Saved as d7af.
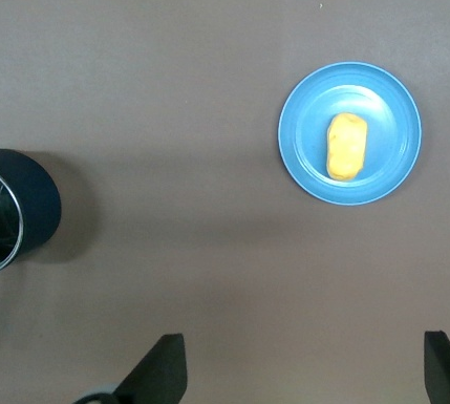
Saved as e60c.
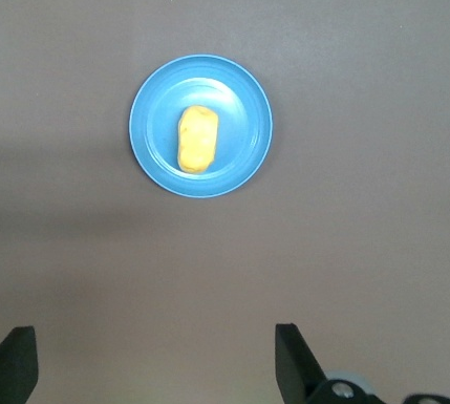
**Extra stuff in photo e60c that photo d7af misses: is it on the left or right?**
Right

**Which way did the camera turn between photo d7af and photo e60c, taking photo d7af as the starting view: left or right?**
Right

